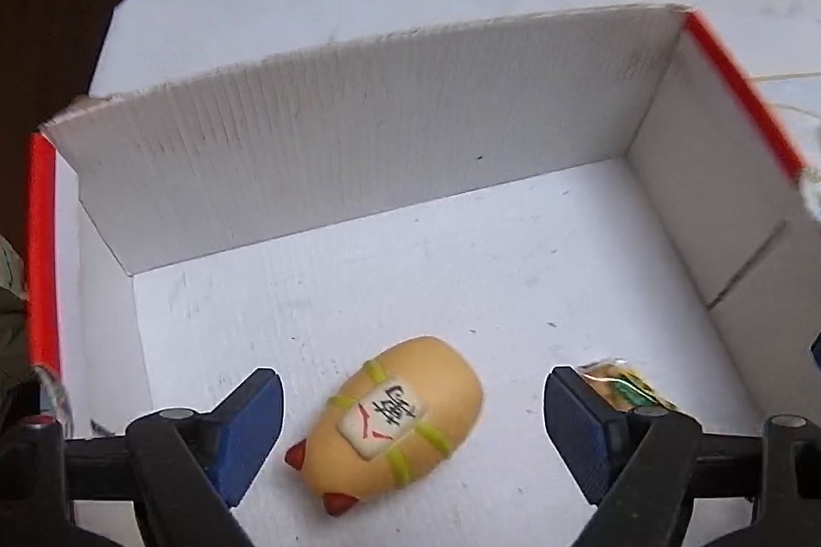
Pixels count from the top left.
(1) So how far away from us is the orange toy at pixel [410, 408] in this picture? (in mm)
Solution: 216 mm
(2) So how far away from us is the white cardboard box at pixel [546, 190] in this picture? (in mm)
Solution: 328 mm
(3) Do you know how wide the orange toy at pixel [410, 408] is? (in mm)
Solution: 45 mm
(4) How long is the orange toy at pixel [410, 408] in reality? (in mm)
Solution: 74 mm
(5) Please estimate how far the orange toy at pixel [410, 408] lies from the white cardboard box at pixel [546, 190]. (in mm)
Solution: 156 mm
